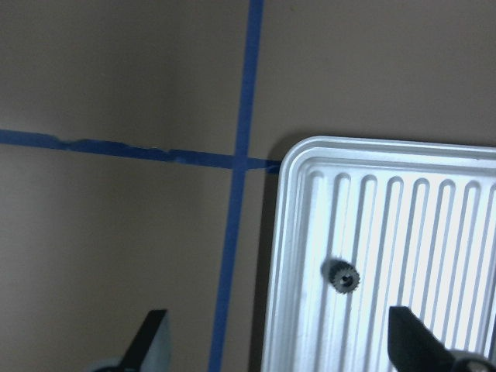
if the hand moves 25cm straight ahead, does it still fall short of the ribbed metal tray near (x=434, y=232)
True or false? False.
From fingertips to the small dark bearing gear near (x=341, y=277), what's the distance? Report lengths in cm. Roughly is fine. 12cm.
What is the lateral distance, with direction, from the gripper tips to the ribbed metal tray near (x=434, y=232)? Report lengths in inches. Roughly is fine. Right: 5in.
